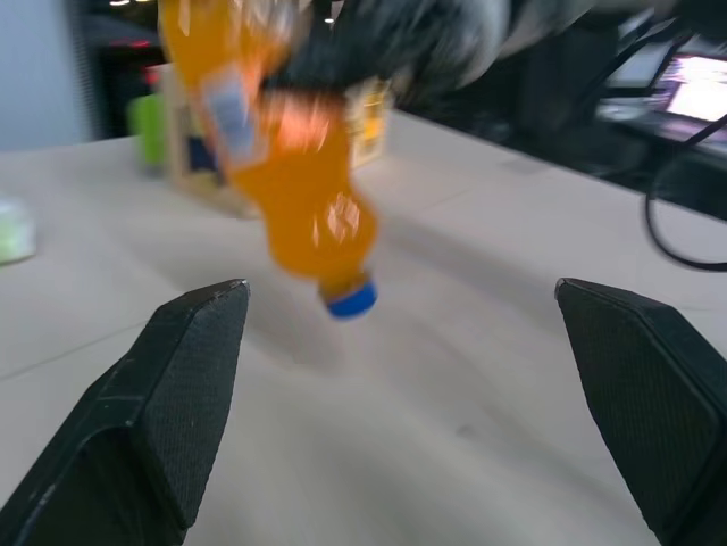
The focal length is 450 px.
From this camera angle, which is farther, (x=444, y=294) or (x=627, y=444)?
(x=444, y=294)

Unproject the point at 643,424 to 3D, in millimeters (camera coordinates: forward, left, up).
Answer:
(70, -44, -24)

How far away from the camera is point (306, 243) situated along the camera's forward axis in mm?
200

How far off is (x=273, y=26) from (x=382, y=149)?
46.1 cm

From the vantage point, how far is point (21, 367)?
24.6 cm

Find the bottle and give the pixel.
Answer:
[301,192]

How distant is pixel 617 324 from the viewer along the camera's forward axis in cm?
7.8

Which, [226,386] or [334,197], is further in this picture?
[334,197]

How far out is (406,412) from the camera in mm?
243

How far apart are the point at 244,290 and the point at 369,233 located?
110 millimetres

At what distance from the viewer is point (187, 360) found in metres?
0.070

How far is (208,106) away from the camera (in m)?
0.171

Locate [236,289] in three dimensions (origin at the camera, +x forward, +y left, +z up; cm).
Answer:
(9.6, 2.7, -0.3)

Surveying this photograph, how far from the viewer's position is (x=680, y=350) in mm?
66

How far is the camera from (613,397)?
7.9cm

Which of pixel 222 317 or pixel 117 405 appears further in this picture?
pixel 222 317

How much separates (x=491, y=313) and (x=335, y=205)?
179mm

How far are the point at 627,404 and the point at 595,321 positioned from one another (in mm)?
17
